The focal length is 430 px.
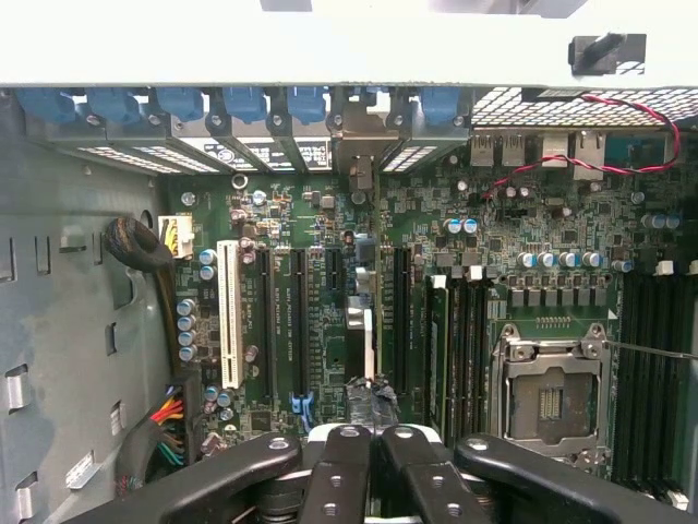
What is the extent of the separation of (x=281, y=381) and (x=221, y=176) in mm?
128

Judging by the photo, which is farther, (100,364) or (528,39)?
(100,364)

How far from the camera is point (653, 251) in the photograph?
261 millimetres

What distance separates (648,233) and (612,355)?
0.079 meters

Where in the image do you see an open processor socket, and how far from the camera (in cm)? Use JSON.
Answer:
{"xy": [549, 399], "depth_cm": 26.9}

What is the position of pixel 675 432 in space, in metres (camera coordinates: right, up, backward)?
(0.211, -0.107, -0.273)

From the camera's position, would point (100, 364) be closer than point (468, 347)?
Yes

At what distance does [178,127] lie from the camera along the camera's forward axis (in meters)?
0.145

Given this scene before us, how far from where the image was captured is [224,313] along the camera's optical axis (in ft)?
0.808

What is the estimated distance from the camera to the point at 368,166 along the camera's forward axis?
18.7 centimetres

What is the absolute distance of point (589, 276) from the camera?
0.263m

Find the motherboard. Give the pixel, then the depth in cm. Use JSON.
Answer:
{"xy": [513, 217], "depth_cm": 25.2}

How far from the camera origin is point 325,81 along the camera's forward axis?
10.3 centimetres

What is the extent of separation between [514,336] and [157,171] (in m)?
0.229

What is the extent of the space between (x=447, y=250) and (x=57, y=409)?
0.207m

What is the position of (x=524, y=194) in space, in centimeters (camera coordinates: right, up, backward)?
(10.1, 4.1, -24.5)

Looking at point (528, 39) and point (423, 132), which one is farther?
point (423, 132)

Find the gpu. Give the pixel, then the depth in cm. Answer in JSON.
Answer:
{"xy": [365, 317], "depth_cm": 19.4}

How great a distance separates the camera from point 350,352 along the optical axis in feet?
0.641

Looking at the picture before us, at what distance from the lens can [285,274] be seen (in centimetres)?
25.8

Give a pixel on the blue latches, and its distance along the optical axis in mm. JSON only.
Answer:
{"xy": [245, 107], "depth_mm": 132}
